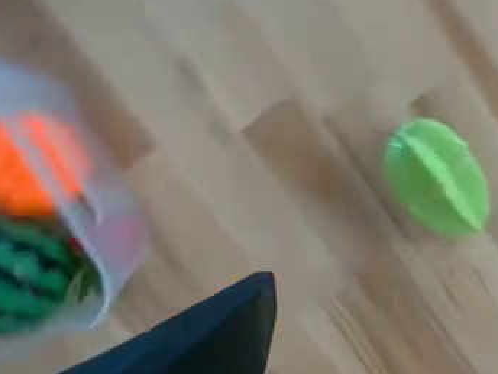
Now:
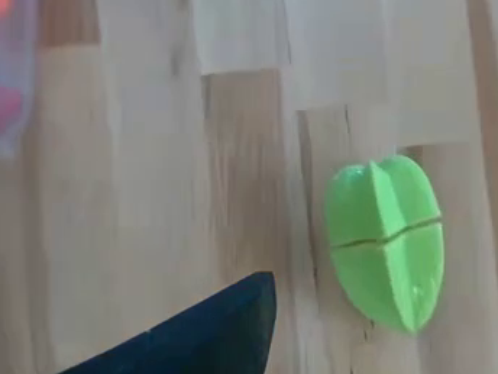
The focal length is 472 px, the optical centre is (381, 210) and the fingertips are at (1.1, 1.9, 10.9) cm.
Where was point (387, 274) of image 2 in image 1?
[452, 205]
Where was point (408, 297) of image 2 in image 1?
[472, 211]
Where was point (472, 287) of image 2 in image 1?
out of view
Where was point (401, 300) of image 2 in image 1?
[468, 216]
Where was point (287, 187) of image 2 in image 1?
[346, 174]
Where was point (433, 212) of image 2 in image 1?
[460, 145]
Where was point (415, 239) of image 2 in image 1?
[458, 172]
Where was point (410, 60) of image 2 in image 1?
[382, 35]
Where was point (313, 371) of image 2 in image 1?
[426, 282]
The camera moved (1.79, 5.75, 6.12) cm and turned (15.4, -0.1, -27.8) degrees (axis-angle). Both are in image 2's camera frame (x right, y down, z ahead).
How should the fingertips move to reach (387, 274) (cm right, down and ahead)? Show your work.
In image 1: (452, 205)
Lens distortion: small
With the camera's turn undone = (452, 205) rotated by (-15.4, 0.1, 27.8) degrees = (419, 366)
Parallax in y = 366 - 274 = 92 px
Pixels from centre = 366 - 210 = 156 px
Depth = (focal length · move down - pixels from centre · move ahead) / parallax = (472 · 5.75 - 156 · 6.12) / 92 = (2714 - 954.72) / 92 = 1759.28 / 92 = 19.1 cm
Right of the camera = (x - centre x) · depth / focal length = (387 - 381) · 19.1 / 472 = 0.2 cm
Down from the camera = (y - centre y) · depth / focal length = (274 - 210) · 19.1 / 472 = 2.6 cm
From the fingertips = (right, down, depth) - fingertips = (0.2, 2.6, 19.1) - (1.1, 1.9, 10.9) = (-0.9, 0.7, 8.2) cm
Between the fingers? no
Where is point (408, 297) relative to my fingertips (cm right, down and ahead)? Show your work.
In image 1: (472, 211)
Lens distortion: small
With the camera's turn undone = (472, 211) rotated by (-15.4, 0.1, 27.8) degrees = (434, 382)
Parallax in y = 382 - 297 = 85 px
Pixels from centre = 382 - 210 = 172 px
Depth = (focal length · move down - pixels from centre · move ahead) / parallax = (472 · 5.75 - 172 · 6.12) / 85 = (2714 - 1052.64) / 85 = 1661.36 / 85 = 19.5 cm
Right of the camera = (x - centre x) · depth / focal length = (408 - 381) · 19.5 / 472 = 1.1 cm
Down from the camera = (y - centre y) · depth / focal length = (297 - 210) · 19.5 / 472 = 3.6 cm
From the fingertips = (right, down, depth) - fingertips = (1.1, 3.6, 19.5) - (1.1, 1.9, 10.9) = (0.0, 1.7, 8.6) cm
Between the fingers? no
